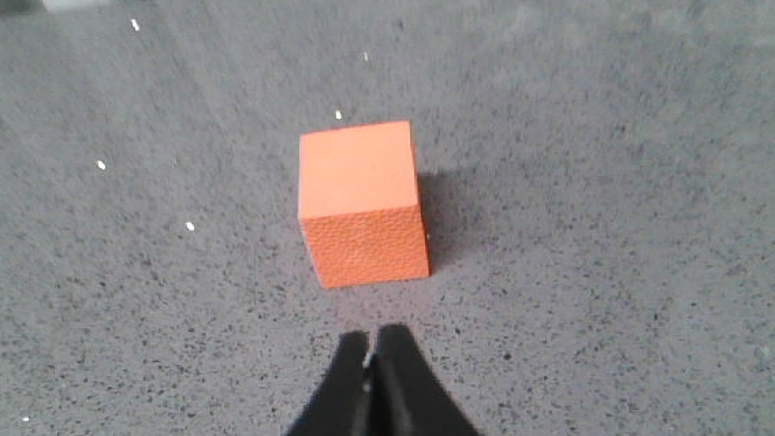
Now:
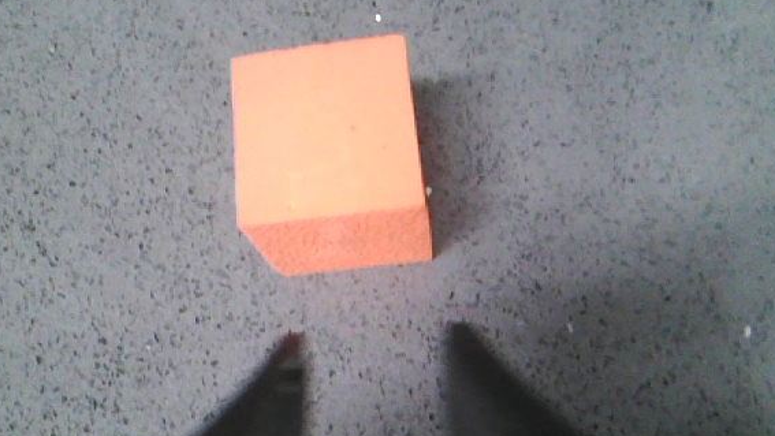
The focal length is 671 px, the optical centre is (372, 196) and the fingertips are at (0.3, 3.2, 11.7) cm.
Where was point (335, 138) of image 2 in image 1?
[362, 172]
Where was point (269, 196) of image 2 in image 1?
[319, 202]
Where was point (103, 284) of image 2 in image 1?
[195, 296]
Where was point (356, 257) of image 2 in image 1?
[375, 266]
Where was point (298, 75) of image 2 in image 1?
[342, 143]
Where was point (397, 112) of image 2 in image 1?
[402, 157]
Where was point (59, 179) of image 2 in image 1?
[171, 235]
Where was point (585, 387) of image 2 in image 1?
[538, 353]
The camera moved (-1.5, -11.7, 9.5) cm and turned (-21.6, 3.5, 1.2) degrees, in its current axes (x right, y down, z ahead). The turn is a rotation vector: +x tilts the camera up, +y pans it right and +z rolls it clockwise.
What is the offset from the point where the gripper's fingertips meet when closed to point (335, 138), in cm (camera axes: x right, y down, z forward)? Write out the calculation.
Match in image 1: (362, 172)
Lens distortion: small
Without the rotation = (362, 172) rotated by (21.6, -3.5, -1.2) degrees = (314, -98)
Disparity in y = -98 - 138 = -236 px
Pixels from centre = -98 - 196 = -294 px
Depth = (focal length * move down - pixels from centre * move ahead) / disparity = (671 * (-11.7) - (-294) * 9.5) / (-236) = (-7850.7 - (-2793)) / (-236) = -5057.7 / (-236) = 21.4 cm
Right of the camera = (x - centre x) * depth / focal length = (335 - 372) * 21.4 / 671 = -1.2 cm
Down from the camera = (y - centre y) * depth / focal length = (138 - 196) * 21.4 / 671 = -1.8 cm
From the fingertips = (right, down, depth) - fingertips = (-1.2, -1.8, 21.4) - (0.3, 3.2, 11.7) = (-1.5, -5.0, 9.7) cm
If I closed now, would that point be between the fingertips? no
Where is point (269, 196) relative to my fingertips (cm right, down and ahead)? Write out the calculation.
Match in image 1: (319, 202)
Lens distortion: small
Without the rotation = (319, 202) rotated by (21.6, -3.5, -1.2) degrees = (269, -62)
Disparity in y = -62 - 196 = -258 px
Pixels from centre = -62 - 196 = -258 px
Depth = (focal length * move down - pixels from centre * move ahead) / disparity = (671 * (-11.7) - (-258) * 9.5) / (-258) = (-7850.7 - (-2451)) / (-258) = -5399.7 / (-258) = 20.9 cm
Right of the camera = (x - centre x) * depth / focal length = (269 - 372) * 20.9 / 671 = -3.2 cm
Down from the camera = (y - centre y) * depth / focal length = (196 - 196) * 20.9 / 671 = 0.0 cm
From the fingertips = (right, down, depth) - fingertips = (-3.2, 0.0, 20.9) - (0.3, 3.2, 11.7) = (-3.5, -3.2, 9.2) cm
If I closed now, would that point be between the fingertips? no
